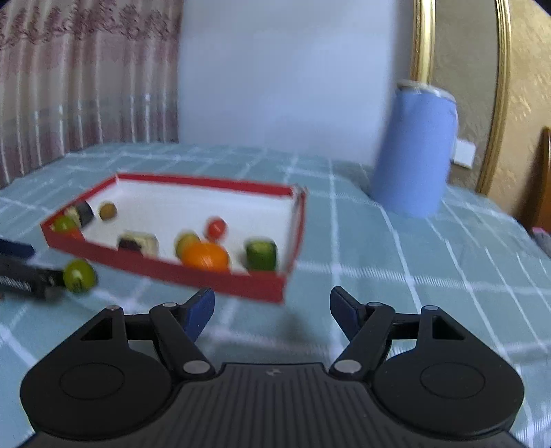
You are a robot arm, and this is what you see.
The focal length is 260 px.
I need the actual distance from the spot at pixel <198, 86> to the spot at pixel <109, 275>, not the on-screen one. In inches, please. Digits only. 49.8
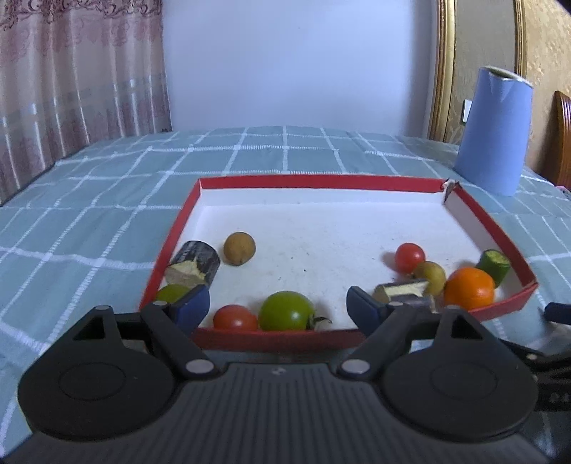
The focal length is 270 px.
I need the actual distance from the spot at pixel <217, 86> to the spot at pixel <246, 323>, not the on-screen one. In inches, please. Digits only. 45.2
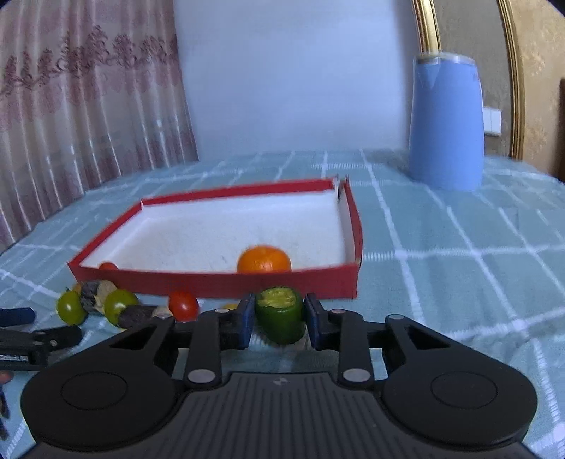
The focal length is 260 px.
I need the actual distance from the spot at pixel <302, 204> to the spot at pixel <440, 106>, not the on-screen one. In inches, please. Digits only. 10.6
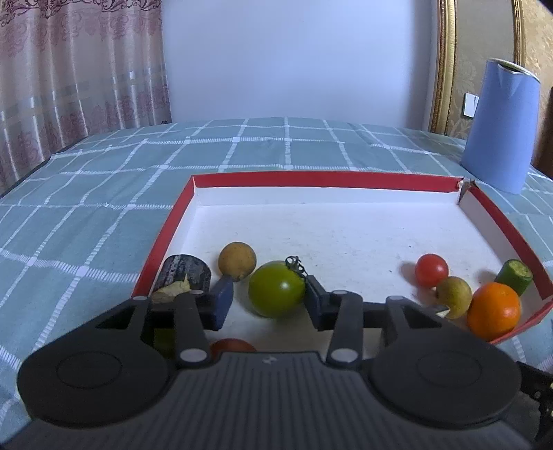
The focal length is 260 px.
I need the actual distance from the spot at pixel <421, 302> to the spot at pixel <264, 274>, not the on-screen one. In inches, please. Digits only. 4.6
